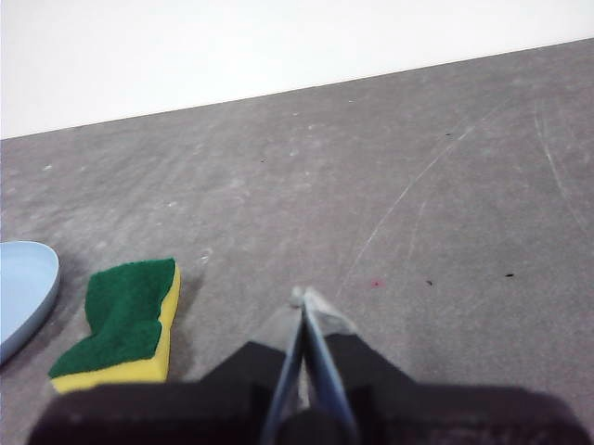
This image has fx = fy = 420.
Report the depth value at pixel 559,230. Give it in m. As far as I can tell, pixel 559,230 is 0.316 m from the camera.
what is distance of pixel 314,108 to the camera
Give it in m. As far as I can tell, pixel 314,108 is 0.656 m from the camera.
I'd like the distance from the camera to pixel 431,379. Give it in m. The depth of pixel 431,379 is 0.237 m.
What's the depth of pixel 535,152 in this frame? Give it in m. Pixel 535,152 lies at roughly 0.415 m from the camera.
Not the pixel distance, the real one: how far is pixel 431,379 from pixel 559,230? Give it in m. The actual distance between pixel 431,379 and pixel 559,230 is close to 0.166 m.
